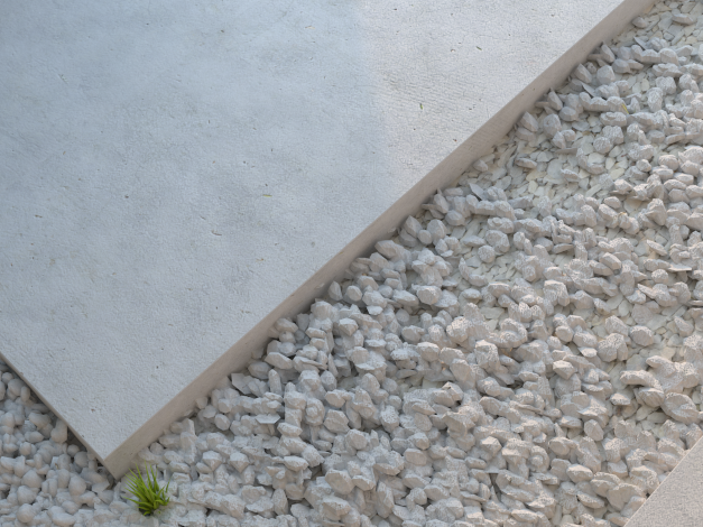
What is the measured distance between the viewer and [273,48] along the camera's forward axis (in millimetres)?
2660

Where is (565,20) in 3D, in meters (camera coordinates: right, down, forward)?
(0.55, -0.63, 2.63)

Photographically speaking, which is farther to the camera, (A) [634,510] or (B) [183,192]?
(B) [183,192]

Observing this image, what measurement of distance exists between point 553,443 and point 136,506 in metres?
0.87

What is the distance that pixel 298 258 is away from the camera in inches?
88.8

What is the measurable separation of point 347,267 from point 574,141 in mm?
684

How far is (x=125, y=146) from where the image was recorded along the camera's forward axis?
250 centimetres

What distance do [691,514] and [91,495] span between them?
1.20 metres

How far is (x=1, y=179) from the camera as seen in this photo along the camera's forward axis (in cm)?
246

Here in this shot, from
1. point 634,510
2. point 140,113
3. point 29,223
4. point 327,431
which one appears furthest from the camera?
point 140,113

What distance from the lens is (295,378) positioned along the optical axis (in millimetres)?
2195

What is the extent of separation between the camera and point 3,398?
86.5 inches

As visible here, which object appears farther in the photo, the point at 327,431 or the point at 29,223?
the point at 29,223

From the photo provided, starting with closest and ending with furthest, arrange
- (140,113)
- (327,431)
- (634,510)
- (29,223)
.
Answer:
1. (634,510)
2. (327,431)
3. (29,223)
4. (140,113)

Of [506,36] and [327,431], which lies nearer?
[327,431]

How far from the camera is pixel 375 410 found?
2.10m

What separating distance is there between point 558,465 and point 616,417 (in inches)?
6.9

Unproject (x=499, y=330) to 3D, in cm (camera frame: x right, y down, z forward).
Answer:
(33, 15, 224)

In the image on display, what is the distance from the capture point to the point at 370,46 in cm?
263

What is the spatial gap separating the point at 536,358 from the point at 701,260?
0.45 meters

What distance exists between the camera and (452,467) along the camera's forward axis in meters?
2.02

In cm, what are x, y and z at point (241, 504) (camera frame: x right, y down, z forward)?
(-23, 49, 200)

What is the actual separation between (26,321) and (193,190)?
1.66 ft
